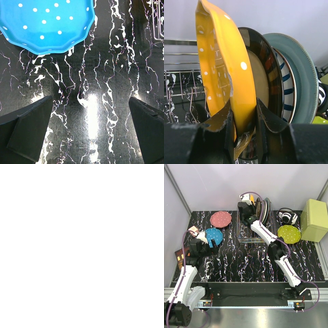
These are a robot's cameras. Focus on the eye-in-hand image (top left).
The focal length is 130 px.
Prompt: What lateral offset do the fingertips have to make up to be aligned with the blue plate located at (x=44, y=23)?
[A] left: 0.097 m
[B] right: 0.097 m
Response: [A]

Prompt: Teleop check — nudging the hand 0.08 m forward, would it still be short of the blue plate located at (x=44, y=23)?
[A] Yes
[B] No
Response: [A]

